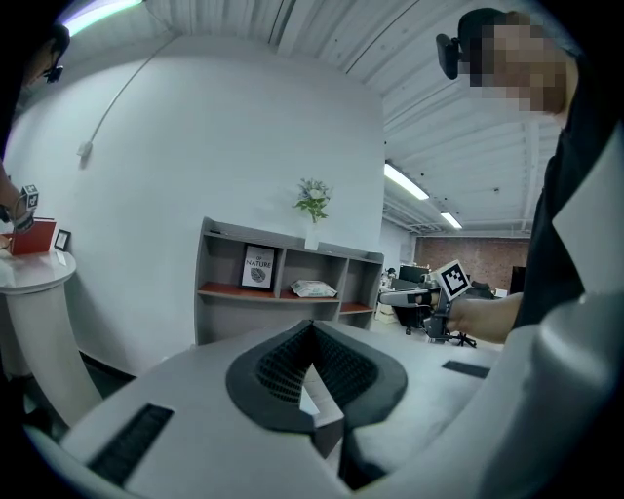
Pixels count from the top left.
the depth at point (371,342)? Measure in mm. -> ~73 millimetres
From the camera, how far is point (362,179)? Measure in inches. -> ~34.7 inches
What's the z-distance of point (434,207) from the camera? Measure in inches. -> ~107.6 inches
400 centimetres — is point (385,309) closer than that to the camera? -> yes
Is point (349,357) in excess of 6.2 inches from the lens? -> no
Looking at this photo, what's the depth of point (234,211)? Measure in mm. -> ~607 millimetres
